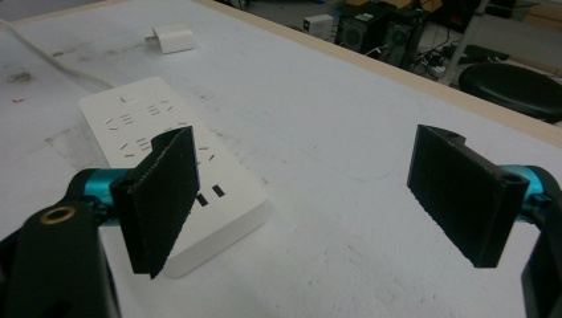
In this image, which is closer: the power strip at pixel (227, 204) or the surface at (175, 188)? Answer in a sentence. In this photo, of the power strip at pixel (227, 204) and the surface at (175, 188), the one closer to the camera is the surface at (175, 188).
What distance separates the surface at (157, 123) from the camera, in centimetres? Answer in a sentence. The estimated depth of the surface at (157, 123) from the camera is 26.8 centimetres.
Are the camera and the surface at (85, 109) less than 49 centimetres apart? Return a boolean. True
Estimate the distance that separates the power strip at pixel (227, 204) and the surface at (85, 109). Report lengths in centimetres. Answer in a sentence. Taking depth into account, the power strip at pixel (227, 204) and the surface at (85, 109) are 18.6 centimetres apart.
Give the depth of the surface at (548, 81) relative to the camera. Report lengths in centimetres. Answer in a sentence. The estimated depth of the surface at (548, 81) from the camera is 90.2 centimetres.
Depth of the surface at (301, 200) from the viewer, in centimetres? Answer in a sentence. The estimated depth of the surface at (301, 200) from the camera is 25.2 centimetres.
